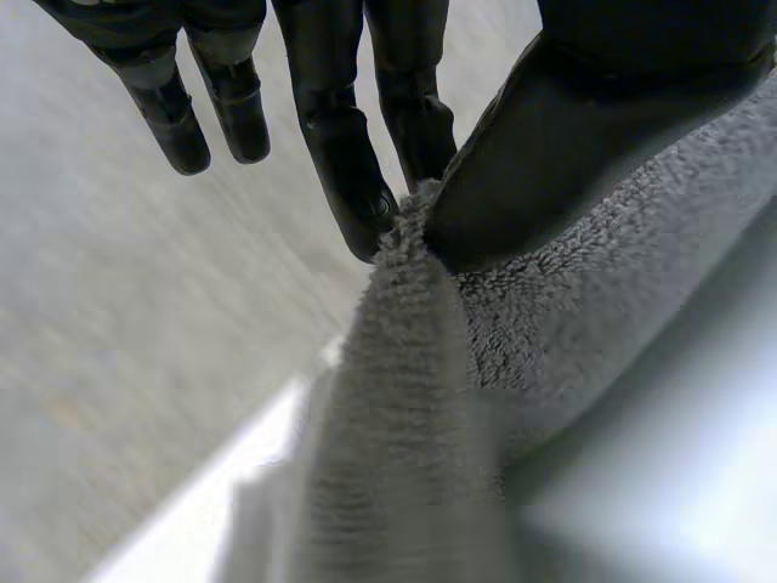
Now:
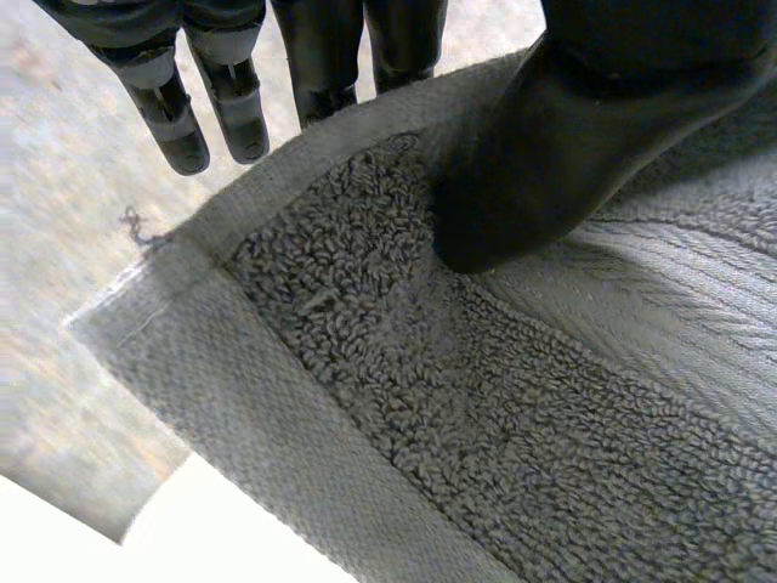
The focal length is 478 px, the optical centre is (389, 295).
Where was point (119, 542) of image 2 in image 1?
out of view
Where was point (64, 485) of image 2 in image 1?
out of view
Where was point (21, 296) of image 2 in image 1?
out of view
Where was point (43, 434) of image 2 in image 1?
out of view
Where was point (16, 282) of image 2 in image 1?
out of view
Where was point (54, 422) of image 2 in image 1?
out of view
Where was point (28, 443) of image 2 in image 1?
out of view
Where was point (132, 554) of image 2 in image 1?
out of view
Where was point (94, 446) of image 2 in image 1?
out of view
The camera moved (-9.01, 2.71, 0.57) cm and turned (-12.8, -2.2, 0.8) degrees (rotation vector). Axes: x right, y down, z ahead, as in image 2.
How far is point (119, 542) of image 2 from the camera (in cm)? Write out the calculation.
Same point in image 1: out of view, so can't triangulate
Depth ~ 53.0 cm
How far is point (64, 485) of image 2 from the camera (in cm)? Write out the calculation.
Same point in image 1: out of view, so can't triangulate
Depth ~ 51.8 cm
